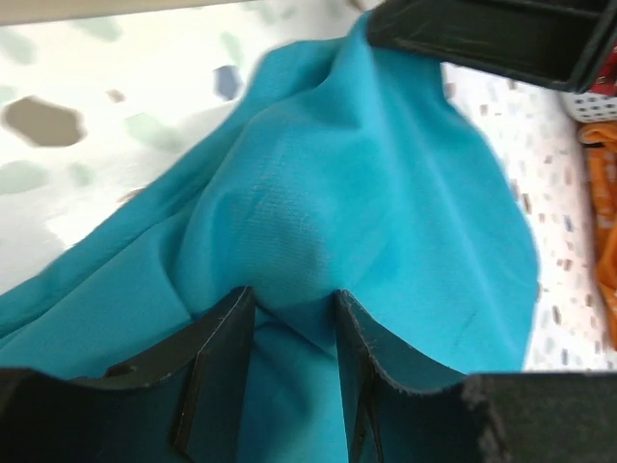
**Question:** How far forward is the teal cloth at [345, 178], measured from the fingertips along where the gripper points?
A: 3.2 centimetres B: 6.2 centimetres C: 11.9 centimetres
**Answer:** A

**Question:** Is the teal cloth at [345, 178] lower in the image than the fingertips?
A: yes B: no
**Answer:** B

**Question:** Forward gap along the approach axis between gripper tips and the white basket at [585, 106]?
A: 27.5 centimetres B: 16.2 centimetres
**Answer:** A

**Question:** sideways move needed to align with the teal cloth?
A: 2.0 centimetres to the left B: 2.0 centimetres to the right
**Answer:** B

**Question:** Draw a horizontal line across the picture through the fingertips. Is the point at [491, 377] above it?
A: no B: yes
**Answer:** A

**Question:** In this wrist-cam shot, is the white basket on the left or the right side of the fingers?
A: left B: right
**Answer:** B

